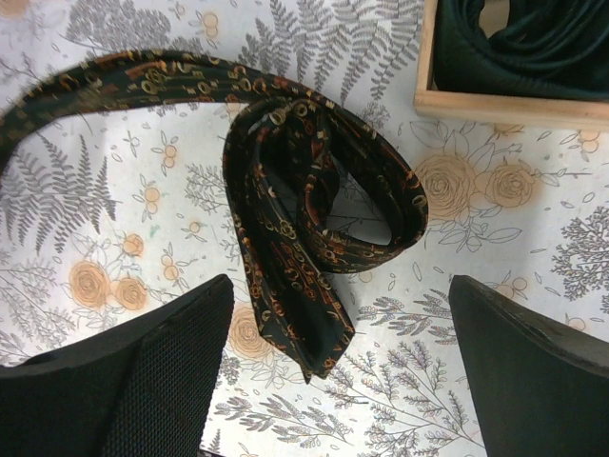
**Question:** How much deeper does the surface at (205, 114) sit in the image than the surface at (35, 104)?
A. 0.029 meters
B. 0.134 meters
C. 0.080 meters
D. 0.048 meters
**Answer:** D.

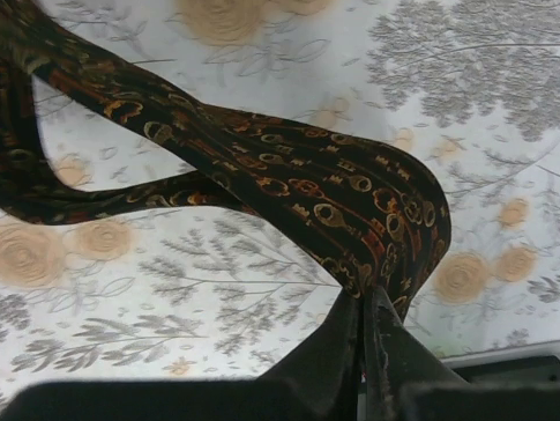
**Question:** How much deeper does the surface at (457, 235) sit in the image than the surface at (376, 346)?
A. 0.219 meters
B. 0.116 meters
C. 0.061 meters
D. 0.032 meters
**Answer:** A.

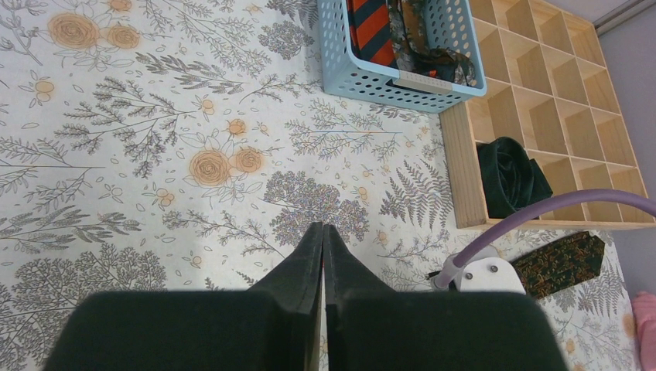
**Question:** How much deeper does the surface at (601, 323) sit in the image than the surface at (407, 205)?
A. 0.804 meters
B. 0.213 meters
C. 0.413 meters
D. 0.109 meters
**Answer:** D.

